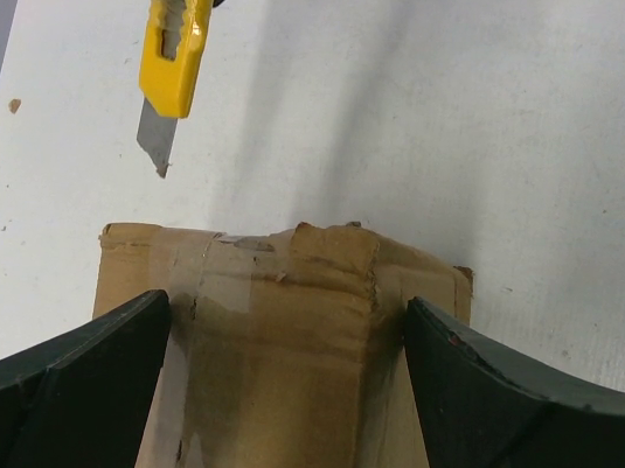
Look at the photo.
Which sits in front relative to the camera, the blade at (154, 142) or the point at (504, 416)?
The point at (504, 416)
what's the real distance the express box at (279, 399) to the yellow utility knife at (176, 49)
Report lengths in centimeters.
~10.9 cm
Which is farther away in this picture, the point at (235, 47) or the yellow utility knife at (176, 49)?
The point at (235, 47)
